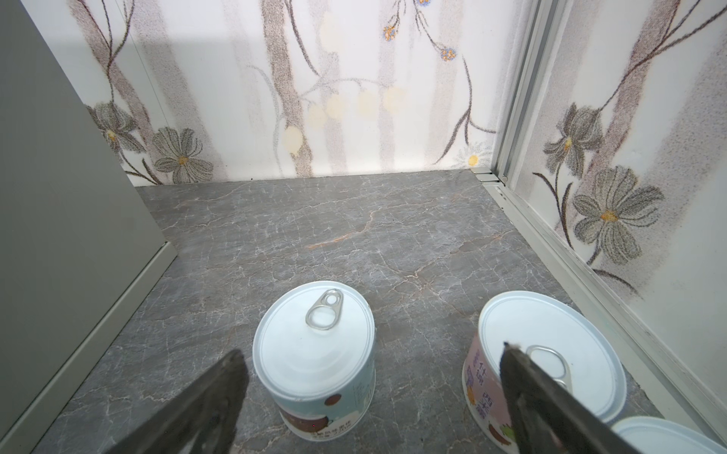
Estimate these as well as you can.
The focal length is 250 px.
more distant: the spot at pixel <201, 192> or the spot at pixel <635, 438>: the spot at pixel <201, 192>
the spot at pixel <104, 195> z-depth: 23 cm
depth reading for the spot at pixel <537, 436>: 8 cm
depth at the spot at pixel <496, 330>: 16 cm
the spot at pixel <243, 215> distance from lens: 37 cm
lens-to-spot at pixel <251, 150> distance: 47 cm
Euclidean distance the spot at pixel <104, 195> to the spot at pixel <201, 192>: 20 cm
the spot at pixel <537, 436> to the spot at pixel <251, 150> straight line: 51 cm
